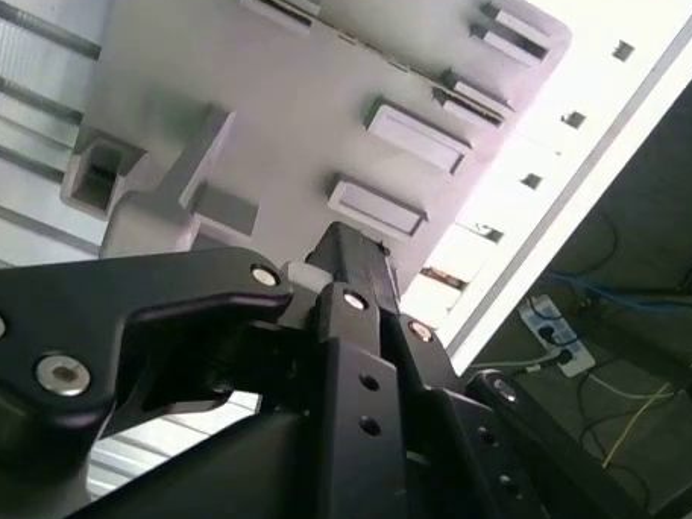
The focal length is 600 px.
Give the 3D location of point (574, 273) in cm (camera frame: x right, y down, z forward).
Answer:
(48.8, 3.2, 132.0)

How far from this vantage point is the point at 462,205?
0.359 meters

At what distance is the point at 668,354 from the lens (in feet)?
4.615

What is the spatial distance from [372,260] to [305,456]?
0.081 m

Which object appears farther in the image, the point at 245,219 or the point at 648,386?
the point at 648,386

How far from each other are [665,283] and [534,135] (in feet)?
3.767

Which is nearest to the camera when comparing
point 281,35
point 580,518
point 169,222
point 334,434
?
point 334,434

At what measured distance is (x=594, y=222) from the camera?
49.81 inches

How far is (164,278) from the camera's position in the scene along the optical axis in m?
0.100

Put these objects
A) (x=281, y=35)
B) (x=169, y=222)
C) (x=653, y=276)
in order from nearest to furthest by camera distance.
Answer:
(x=169, y=222) < (x=281, y=35) < (x=653, y=276)

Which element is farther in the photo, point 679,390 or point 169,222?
point 679,390

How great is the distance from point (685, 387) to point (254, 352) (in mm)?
1584

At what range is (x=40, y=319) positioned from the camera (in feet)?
0.252

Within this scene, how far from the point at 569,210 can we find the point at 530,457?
0.940 feet

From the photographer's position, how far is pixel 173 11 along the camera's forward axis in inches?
12.01

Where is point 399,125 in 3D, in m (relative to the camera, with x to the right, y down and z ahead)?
(0.028, -0.071, 0.325)

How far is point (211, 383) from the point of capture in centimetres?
10.9

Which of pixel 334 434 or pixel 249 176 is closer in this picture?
pixel 334 434

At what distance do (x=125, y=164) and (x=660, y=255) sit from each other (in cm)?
125.3

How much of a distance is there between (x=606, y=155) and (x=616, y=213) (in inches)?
38.86

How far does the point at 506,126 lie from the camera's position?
0.336 metres

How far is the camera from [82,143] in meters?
0.337

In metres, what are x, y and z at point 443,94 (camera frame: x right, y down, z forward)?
(0.050, -0.085, 0.320)
